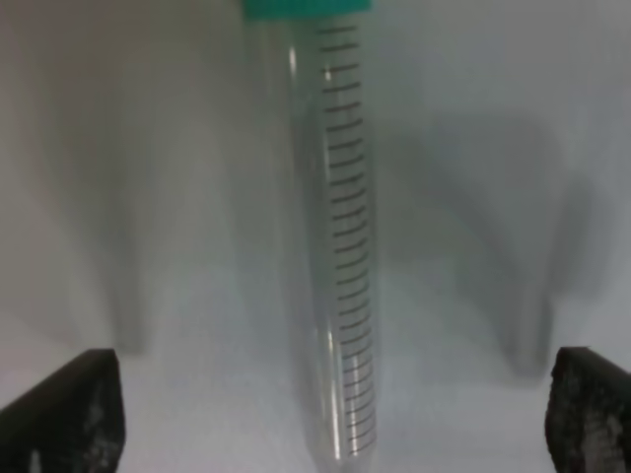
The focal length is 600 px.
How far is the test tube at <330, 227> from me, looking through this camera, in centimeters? Roughly 12.7 cm
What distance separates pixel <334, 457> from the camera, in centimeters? Roughly 14.5 cm
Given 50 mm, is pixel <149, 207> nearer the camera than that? No
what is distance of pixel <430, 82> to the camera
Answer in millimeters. Roughly 118 mm
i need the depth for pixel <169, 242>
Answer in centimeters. Roughly 12.8 cm
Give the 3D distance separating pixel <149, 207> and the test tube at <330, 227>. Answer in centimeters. Roughly 3.8 cm
